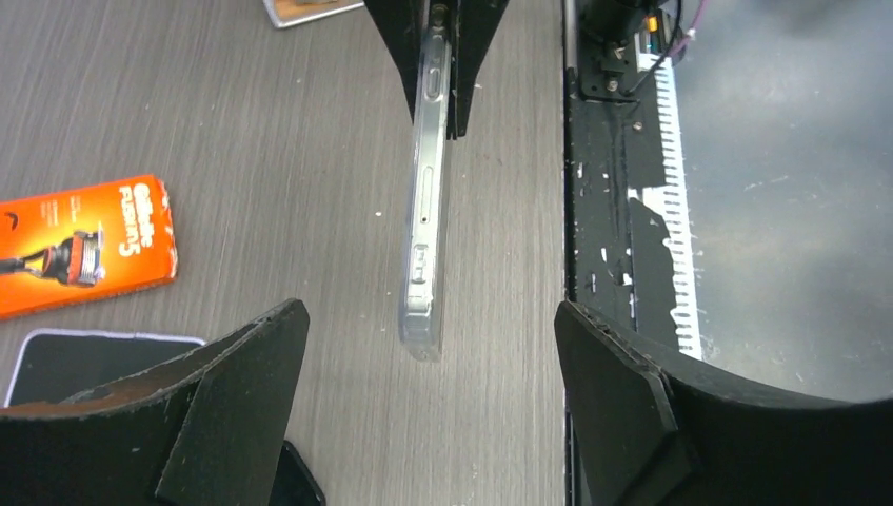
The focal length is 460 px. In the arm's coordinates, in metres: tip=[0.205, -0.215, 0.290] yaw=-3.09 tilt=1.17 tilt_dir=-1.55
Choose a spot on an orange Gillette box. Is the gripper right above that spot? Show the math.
Orange Gillette box: at (87, 250)
Where the gripper would land: (436, 310)
Offset right in the picture ≈ -0.292 m
Offset up in the picture ≈ 0.092 m
Picture right, in the arm's axes = (cos(yaw), sin(yaw)) = (cos(-3.09), sin(-3.09)) = (-0.999, -0.052)
Picture up, in the arm's axes = (-sin(yaw), cos(yaw)) = (0.052, -0.999)
Move = offset right × picture right + offset up × picture up = -0.292 × (-0.999, -0.052) + 0.092 × (0.052, -0.999) = (0.296, -0.077) m
New position = tip + move = (0.205, -0.215) + (0.296, -0.077) = (0.501, -0.292) m
Length of the move = √(0.296² + (-0.077)²) = 0.306 m
Lined up (within 0.02 m)? 0.306 ≥ 0.02, so no
